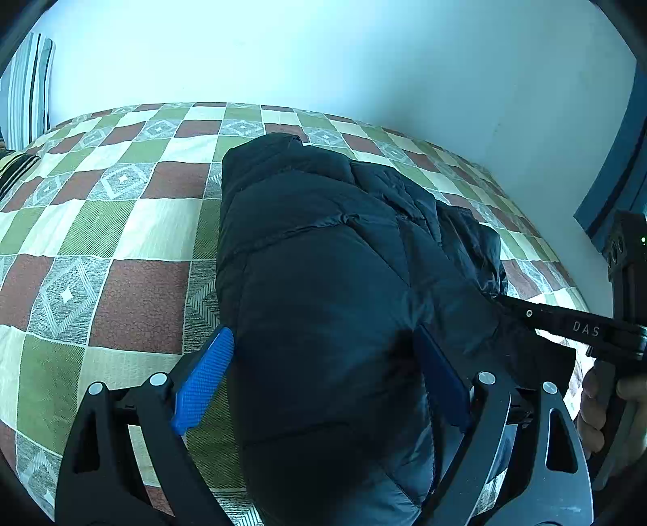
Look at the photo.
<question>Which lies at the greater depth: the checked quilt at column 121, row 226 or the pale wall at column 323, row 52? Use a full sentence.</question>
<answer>From the camera's viewpoint, the farther of the checked quilt at column 121, row 226 and the pale wall at column 323, row 52 is the pale wall.</answer>
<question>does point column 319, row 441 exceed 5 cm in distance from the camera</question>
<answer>Yes</answer>
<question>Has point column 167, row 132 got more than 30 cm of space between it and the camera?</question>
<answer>Yes</answer>
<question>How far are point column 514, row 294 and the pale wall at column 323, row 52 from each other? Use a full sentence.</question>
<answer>Taking depth into account, point column 514, row 294 and the pale wall at column 323, row 52 are 81 cm apart.</answer>
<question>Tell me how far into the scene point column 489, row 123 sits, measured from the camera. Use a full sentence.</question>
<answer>As far as I can tell, point column 489, row 123 is 82 cm from the camera.</answer>
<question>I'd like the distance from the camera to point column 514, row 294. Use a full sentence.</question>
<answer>In camera coordinates, point column 514, row 294 has a depth of 35 cm.</answer>
